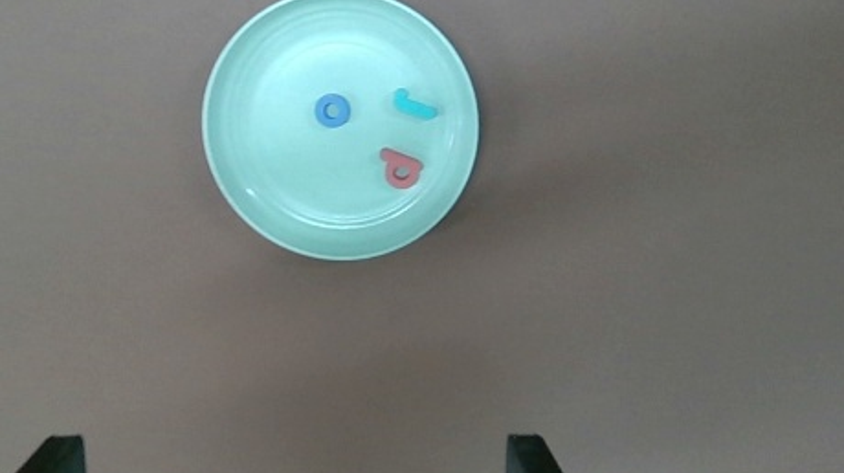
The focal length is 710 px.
Operator: How wide is the green plate, so I know how far to open the claw?
(1) 7.7 in
(2) 14.7 in
Robot: 1
Operator: Depth estimate for the green plate, please.
(1) 12.8 in
(2) 20.6 in
Robot: 2
